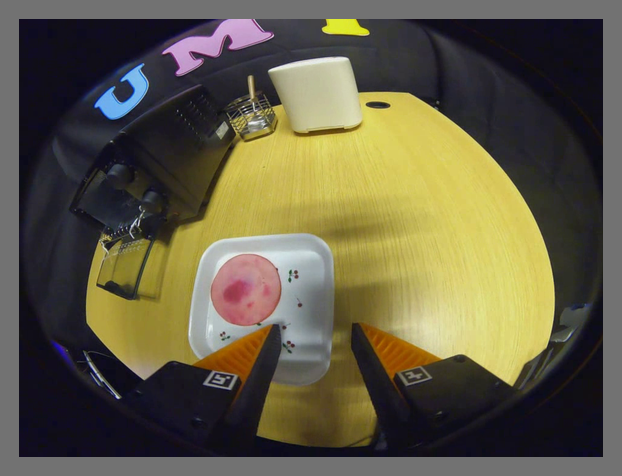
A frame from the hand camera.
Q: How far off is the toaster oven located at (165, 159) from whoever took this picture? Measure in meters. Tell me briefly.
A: About 0.187 metres.
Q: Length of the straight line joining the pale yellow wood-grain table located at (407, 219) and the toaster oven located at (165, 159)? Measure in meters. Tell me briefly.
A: 0.305 metres or so.
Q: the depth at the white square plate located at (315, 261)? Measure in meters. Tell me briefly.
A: 0.191 metres, roughly.
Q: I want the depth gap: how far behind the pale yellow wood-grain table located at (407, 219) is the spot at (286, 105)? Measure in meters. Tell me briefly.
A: Around 0.067 metres, I think.
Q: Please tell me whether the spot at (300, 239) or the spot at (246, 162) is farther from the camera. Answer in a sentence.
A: The spot at (246, 162) lies farther out.
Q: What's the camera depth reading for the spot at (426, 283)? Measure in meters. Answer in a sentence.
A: I'd say 0.152 metres.
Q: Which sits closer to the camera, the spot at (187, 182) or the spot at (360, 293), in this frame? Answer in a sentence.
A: The closer one is the spot at (360, 293).
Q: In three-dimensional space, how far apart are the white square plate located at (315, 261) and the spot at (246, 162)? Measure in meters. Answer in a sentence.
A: It comes to 0.248 metres.
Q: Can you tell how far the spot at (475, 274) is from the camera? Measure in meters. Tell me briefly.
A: Close to 0.139 metres.
